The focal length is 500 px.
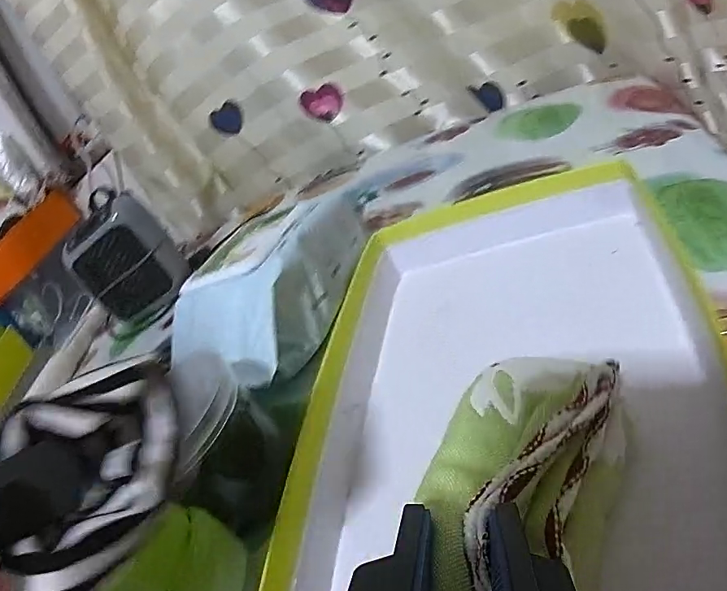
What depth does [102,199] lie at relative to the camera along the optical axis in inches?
20.33

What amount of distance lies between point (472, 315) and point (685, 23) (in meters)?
0.441

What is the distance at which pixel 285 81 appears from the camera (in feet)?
1.894

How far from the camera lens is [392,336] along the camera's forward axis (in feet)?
0.856

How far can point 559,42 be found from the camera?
49.8cm

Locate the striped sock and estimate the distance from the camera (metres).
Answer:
(151,432), 0.114 metres

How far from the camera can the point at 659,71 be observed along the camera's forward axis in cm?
42.9

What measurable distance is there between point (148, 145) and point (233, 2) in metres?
0.225

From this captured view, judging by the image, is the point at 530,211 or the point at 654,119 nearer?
the point at 530,211

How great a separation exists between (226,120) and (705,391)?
0.608m

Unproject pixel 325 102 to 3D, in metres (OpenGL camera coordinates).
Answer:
(-0.053, 0.237, -0.581)

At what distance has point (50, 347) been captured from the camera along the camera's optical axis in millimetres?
746

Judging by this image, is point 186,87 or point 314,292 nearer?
point 314,292

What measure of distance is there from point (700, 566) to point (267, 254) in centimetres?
24.7

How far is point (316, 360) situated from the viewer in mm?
269

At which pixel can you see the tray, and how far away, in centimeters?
[537, 254], 25.7 centimeters

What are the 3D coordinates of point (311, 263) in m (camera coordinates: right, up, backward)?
(-0.030, 0.019, -0.288)

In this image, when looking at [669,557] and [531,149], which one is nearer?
[669,557]

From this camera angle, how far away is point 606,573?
11.6 centimetres
